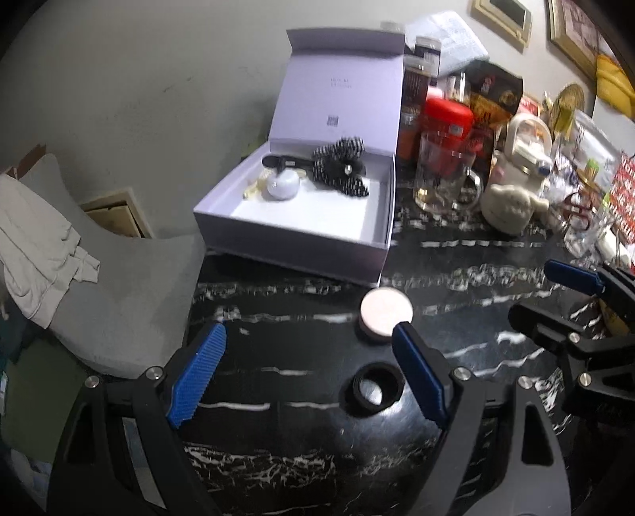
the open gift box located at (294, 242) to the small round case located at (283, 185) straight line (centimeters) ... 13.2
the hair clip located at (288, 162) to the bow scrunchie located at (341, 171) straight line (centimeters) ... 9.0
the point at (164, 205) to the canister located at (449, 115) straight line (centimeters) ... 83.0
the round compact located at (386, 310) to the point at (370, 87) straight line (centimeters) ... 37.7
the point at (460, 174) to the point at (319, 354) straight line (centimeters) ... 29.8
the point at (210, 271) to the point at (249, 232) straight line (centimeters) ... 7.4
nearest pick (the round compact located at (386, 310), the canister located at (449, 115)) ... round compact
